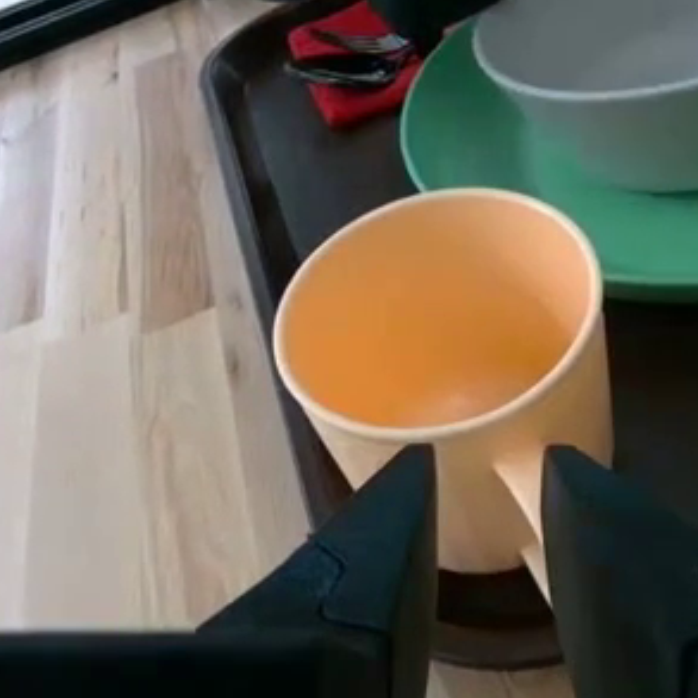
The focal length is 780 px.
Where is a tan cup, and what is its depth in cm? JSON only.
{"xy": [441, 301], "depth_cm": 24.8}
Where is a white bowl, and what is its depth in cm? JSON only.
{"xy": [680, 48], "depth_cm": 37.7}
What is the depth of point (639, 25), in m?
0.376
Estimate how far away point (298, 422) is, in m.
0.283
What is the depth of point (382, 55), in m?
0.458
